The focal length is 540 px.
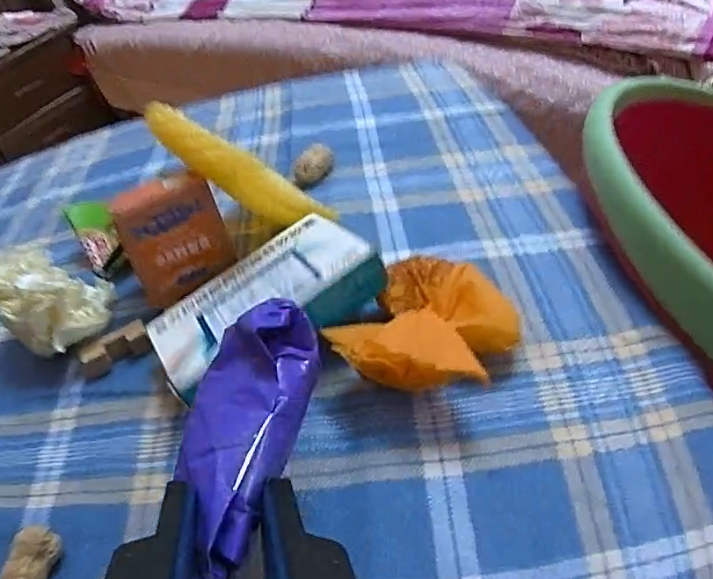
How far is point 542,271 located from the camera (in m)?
0.237

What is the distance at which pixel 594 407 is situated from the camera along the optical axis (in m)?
0.183

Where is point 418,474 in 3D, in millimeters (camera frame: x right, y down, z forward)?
(22, 60, 171)

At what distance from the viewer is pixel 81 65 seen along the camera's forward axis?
151.2 cm

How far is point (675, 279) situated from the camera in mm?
193

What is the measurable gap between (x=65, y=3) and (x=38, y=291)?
1.875 m

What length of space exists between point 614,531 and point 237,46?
108.4 cm

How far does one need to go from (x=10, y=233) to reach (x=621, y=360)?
1.267 feet

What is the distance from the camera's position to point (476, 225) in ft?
0.873

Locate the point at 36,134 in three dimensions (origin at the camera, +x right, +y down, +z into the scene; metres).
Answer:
(-1.002, -0.543, 1.487)

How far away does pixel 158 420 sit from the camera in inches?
7.79

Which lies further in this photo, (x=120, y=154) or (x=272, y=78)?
(x=272, y=78)

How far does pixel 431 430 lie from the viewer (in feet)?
0.603

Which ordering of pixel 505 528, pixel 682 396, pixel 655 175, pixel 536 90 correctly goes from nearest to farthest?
1. pixel 505 528
2. pixel 682 396
3. pixel 655 175
4. pixel 536 90

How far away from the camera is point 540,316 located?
217 mm

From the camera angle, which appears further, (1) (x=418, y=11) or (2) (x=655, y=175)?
(1) (x=418, y=11)

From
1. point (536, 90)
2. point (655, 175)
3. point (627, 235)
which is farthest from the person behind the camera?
point (536, 90)

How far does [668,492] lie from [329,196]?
0.733 feet

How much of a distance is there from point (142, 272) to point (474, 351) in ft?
0.464

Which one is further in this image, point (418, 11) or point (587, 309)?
point (418, 11)

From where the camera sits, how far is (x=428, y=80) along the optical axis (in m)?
0.412

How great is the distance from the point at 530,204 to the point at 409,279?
10.6cm

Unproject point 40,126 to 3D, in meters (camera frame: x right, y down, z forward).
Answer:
(-0.987, -0.570, 1.490)
